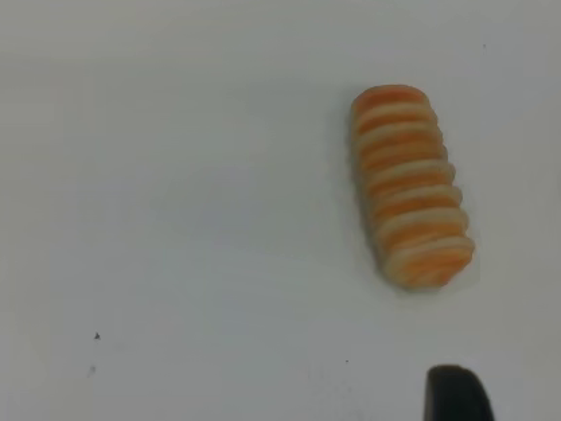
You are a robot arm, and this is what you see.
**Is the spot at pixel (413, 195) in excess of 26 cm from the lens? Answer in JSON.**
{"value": true}

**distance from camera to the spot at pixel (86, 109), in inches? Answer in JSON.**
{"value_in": 22.9}

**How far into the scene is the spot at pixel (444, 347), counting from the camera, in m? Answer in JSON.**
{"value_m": 0.516}

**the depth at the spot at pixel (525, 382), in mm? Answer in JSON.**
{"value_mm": 508}

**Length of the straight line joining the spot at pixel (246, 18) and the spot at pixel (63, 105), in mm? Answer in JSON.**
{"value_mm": 152}

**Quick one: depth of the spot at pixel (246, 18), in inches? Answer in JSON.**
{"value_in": 24.8}

